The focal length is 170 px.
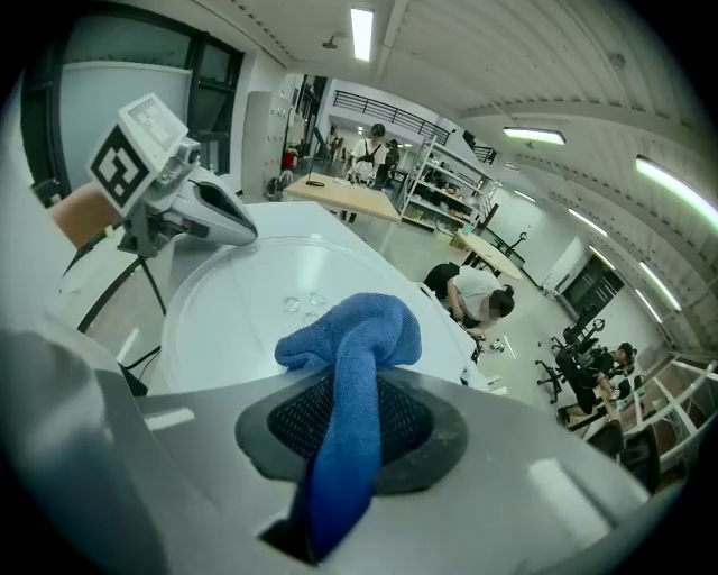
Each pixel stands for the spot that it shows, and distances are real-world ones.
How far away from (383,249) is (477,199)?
3618 mm

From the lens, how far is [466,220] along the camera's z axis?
364.9 centimetres

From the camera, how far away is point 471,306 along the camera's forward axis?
4.136 feet

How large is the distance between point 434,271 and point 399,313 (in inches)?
63.61

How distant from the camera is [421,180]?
310.0 centimetres

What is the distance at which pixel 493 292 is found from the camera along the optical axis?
112.5cm

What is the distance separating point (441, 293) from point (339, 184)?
5.039ft

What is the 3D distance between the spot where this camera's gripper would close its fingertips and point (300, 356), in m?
0.03

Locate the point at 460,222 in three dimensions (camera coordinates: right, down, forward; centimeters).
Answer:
(271.2, -152.7, 389.5)

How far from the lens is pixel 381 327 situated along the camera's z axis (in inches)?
3.69

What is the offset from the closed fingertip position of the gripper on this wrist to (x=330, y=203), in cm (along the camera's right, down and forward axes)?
(-21.1, -67.8, 117.7)

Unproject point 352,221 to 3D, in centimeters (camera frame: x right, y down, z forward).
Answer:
(-7.9, -104.1, 286.0)

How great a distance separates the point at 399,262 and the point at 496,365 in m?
1.82

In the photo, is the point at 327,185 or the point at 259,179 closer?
the point at 327,185

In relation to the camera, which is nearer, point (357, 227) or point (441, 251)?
point (357, 227)

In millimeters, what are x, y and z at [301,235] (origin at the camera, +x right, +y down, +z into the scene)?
(-89, -73, 255)

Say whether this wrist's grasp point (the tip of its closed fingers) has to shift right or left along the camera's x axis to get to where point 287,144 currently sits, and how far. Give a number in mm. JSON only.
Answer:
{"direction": "left", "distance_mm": 1575}

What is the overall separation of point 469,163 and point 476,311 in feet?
11.17

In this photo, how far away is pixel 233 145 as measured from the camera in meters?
1.96

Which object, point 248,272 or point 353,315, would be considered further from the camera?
point 248,272

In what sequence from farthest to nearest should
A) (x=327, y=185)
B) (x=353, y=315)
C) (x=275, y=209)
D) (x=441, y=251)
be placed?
1. (x=441, y=251)
2. (x=327, y=185)
3. (x=275, y=209)
4. (x=353, y=315)

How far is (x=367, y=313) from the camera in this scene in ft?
0.33

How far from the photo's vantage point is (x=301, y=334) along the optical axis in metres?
0.11

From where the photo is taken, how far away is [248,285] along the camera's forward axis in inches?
6.29

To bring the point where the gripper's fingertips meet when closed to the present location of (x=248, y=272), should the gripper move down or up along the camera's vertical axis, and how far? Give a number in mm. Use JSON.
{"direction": "up", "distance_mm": 63}

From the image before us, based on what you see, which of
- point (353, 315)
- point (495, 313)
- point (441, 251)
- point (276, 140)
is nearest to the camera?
point (353, 315)

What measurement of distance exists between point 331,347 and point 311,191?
1.46 metres
